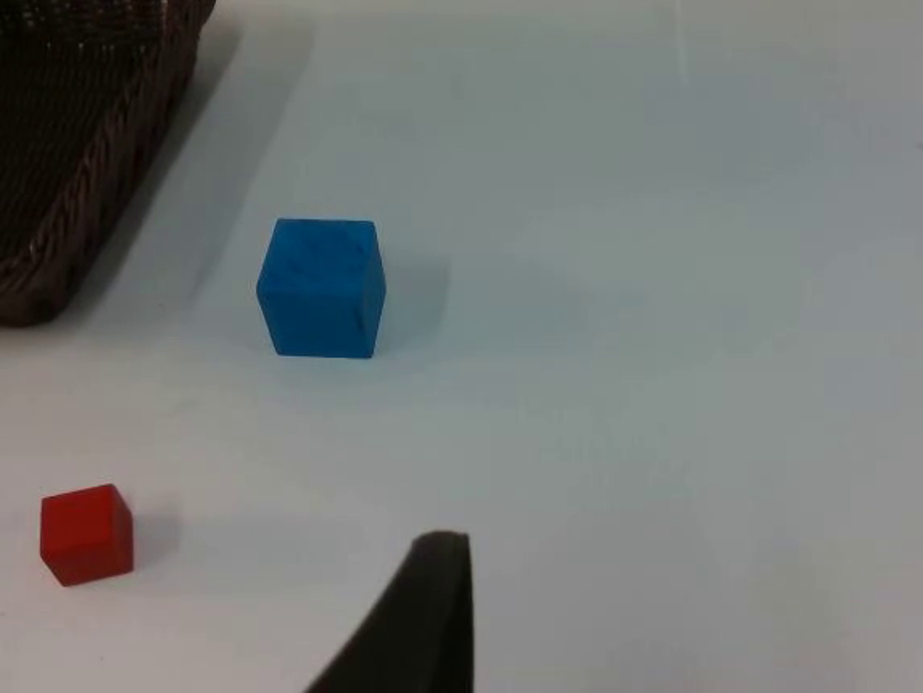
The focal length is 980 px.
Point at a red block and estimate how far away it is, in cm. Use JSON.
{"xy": [86, 532], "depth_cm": 40.5}
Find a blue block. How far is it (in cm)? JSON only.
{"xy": [324, 287], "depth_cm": 46.4}
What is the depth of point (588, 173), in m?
0.589
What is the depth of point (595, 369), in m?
0.492
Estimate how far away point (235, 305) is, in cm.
52.3
